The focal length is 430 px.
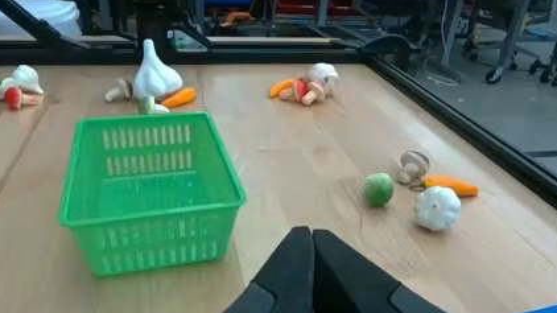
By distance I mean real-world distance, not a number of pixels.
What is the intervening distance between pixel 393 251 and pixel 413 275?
26 mm

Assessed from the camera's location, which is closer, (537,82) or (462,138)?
(462,138)

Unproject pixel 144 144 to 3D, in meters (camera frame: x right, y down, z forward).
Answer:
(-0.120, -0.010, 0.381)

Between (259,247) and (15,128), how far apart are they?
323 millimetres

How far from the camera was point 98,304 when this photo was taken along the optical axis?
0.261m

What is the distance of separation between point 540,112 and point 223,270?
3354mm

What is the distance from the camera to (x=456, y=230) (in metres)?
0.356

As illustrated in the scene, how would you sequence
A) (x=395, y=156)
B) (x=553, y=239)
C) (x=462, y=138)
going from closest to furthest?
(x=553, y=239), (x=395, y=156), (x=462, y=138)

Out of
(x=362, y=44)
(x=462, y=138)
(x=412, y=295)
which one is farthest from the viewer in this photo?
(x=362, y=44)

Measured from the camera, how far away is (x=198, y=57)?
70.5cm

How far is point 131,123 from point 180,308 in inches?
6.98

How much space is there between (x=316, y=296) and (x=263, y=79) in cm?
59.8

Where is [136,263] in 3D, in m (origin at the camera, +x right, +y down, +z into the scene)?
(-0.094, 0.071, 0.279)

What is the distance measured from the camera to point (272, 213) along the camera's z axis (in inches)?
14.12

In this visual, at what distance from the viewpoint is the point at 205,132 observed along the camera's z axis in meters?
0.386

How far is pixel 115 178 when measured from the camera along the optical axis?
379 millimetres

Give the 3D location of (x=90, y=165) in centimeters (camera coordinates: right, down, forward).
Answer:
(-15.6, 0.8, 35.2)

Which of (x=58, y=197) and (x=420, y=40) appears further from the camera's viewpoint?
(x=420, y=40)

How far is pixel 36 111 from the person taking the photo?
1.651 ft

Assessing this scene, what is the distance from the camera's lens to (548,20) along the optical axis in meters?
3.612

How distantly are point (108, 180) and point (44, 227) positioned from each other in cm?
7.1

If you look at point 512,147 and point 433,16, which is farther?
point 433,16

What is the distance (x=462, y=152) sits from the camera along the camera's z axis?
1.596ft
